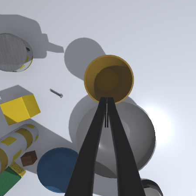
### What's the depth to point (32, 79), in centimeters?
33.9 cm

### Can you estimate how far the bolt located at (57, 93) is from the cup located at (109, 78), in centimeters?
13.7 cm

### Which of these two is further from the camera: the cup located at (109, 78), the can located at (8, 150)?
The cup

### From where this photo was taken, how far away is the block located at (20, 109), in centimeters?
29.9 cm

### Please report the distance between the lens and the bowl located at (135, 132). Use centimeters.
34.6 cm

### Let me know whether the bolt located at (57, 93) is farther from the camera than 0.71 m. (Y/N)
N

